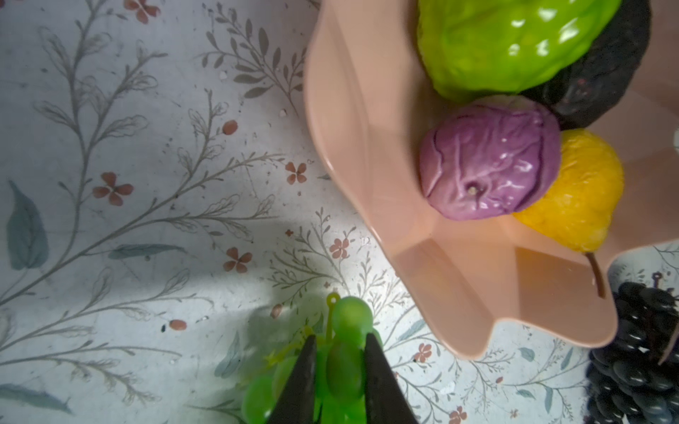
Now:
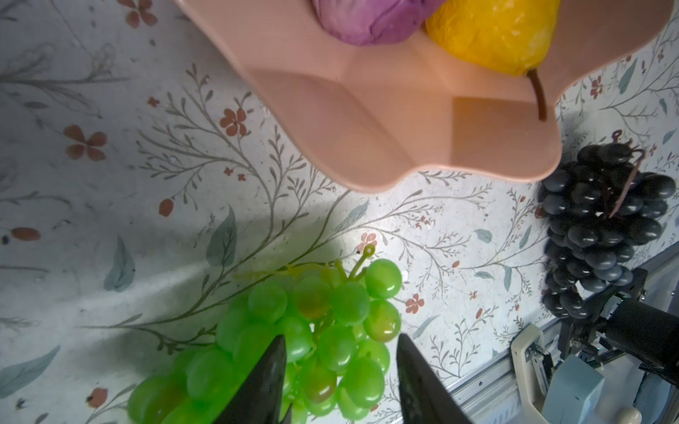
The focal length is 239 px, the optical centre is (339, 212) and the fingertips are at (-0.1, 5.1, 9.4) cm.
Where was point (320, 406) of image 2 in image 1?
out of view
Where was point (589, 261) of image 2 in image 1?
[637, 400]
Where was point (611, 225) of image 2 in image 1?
[660, 370]
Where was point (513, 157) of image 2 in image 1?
[575, 320]
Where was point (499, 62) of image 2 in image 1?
[561, 240]
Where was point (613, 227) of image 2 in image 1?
[662, 372]
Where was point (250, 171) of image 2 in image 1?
[343, 286]
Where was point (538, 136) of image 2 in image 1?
[597, 308]
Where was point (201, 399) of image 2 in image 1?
out of view
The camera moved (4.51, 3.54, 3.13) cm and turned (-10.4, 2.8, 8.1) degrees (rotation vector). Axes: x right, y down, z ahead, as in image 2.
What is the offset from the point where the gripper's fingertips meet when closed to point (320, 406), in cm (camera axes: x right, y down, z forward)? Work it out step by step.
Match in image 1: out of view, so can't triangulate
Depth by eye ≈ 10.7 cm
Right of the camera ≈ -0.9 cm
Down from the camera ≈ 8.1 cm
Offset = (right, down, depth) - fingertips = (-0.9, 8.1, 10.7) - (-0.1, 5.1, 9.4) = (-0.8, 3.0, 1.3) cm
Between the fingers? no
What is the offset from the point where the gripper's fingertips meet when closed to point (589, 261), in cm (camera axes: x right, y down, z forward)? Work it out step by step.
Match in image 1: (637, 400)
Lens distortion: small, but non-square pixels can throw off triangulation
Depth by eye ≈ 20.8 cm
Right of the camera ≈ 21.8 cm
Down from the camera ≈ 4.0 cm
Offset = (right, down, depth) - fingertips = (21.8, 4.0, 20.8) - (-0.1, 5.1, 9.4) = (21.9, -1.1, 11.4) cm
Between the fingers? no
